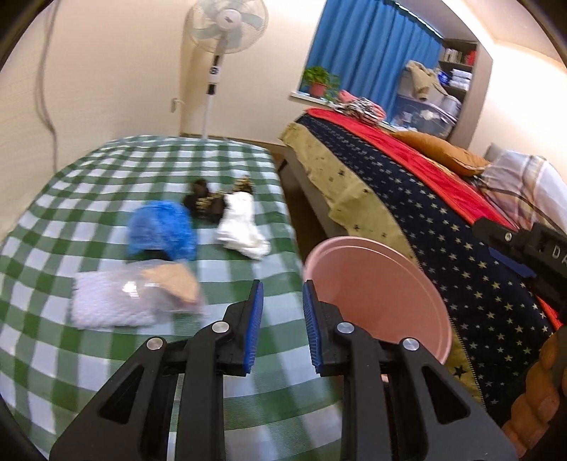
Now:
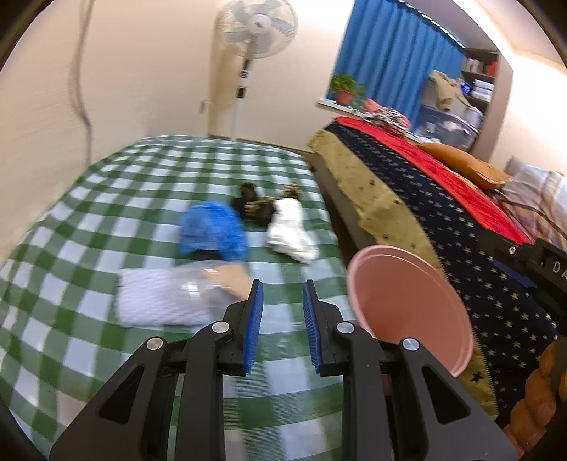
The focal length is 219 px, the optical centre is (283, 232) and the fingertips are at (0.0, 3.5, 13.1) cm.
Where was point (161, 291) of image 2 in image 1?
[110, 293]
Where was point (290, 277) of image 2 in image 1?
[239, 274]
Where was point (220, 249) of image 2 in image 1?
[166, 248]
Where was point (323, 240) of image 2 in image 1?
[277, 234]
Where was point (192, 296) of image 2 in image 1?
[132, 297]
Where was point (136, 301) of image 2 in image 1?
[88, 304]
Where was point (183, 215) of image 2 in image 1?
[132, 216]
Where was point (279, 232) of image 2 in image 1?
[229, 228]
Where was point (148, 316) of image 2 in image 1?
[99, 318]
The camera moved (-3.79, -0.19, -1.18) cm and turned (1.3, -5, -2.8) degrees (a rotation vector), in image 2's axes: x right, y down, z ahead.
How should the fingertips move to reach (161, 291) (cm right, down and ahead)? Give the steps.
In image 1: (110, 293)
Lens distortion: too large to triangulate
Estimated depth: about 16.8 cm
Right of the camera: about -10.8 cm
Down from the camera: about 5.3 cm
From the fingertips = (right, down, depth) - fingertips = (-10.8, 5.3, 16.8) - (0.0, 3.5, 13.1) = (-10.8, 1.8, 3.7) cm
Is that point where the fingertips would close? no
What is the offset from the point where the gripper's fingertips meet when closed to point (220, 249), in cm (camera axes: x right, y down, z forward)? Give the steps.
In image 1: (166, 248)
Lens distortion: too large to triangulate
Estimated depth: about 22.0 cm
Right of the camera: about -6.5 cm
Down from the camera: about 1.8 cm
From the fingertips = (right, down, depth) - fingertips = (-6.5, 1.8, 22.0) - (0.0, 3.5, 13.1) = (-6.5, -1.7, 8.9) cm
Is that point where the fingertips would close? no
